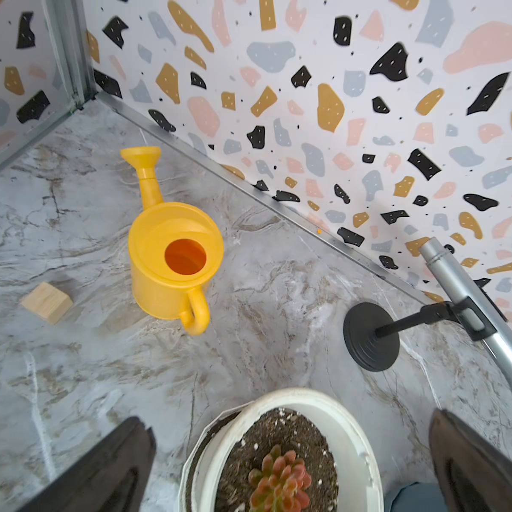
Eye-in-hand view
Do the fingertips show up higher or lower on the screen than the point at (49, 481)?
Higher.

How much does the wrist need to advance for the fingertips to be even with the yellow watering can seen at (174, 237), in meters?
0.222 meters.

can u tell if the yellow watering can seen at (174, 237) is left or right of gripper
Left.

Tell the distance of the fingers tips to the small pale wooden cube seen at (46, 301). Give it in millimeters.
344 millimeters.

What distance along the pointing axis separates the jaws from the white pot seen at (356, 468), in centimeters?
10.3 centimeters.

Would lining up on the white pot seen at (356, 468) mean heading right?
Yes.

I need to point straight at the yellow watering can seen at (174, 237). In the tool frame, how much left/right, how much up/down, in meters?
0.123 meters left, 0.023 meters down.

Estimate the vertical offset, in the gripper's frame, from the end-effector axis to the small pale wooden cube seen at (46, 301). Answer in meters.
0.084 meters down.

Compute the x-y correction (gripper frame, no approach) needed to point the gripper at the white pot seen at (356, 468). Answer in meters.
0.064 meters right, 0.200 meters down.

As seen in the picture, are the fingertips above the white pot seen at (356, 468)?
Yes.

